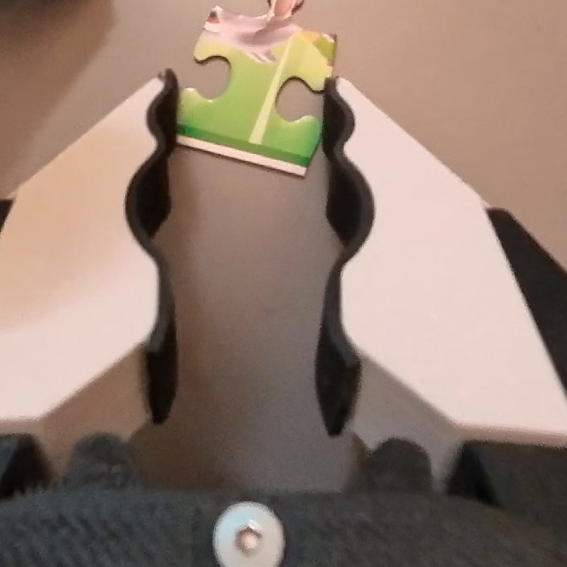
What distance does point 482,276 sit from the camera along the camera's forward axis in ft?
0.275

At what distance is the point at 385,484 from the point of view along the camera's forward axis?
0.065m

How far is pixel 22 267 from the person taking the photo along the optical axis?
8.1 centimetres

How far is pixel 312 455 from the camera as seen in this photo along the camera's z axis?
6.28 inches

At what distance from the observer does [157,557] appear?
0.056 meters
